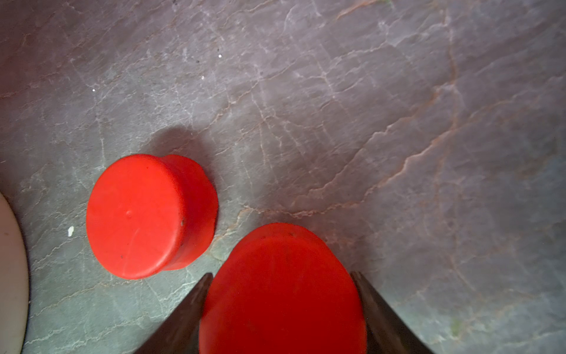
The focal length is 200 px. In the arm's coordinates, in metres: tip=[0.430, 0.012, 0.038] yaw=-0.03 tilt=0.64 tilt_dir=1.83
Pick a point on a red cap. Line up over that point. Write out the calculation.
Red cap: at (281, 306)
Where the gripper would land: (280, 286)
Gap right in the image ≈ 0.006 m
Gap up in the image ≈ 0.005 m, ignoring height (the point only appears below the landing spot because of the viewpoint)
Image right, in the arm's axes = (cos(yaw), sin(yaw)) = (cos(-0.03), sin(-0.03)) = (1.000, -0.030)
Image up, in the arm's axes = (-sin(yaw), cos(yaw)) = (0.030, 1.000)
Move = gap right * image right + gap up * image up = 0.006 * (1.000, -0.030) + 0.005 * (0.030, 1.000) = (0.006, 0.005) m
New position = tip + move = (0.430, 0.012) + (0.006, 0.005) = (0.436, 0.017) m
Length of the move = sqrt(0.006^2 + 0.005^2) = 0.008 m
Already lined up (within 0.02 m)? 0.008 < 0.02, so yes
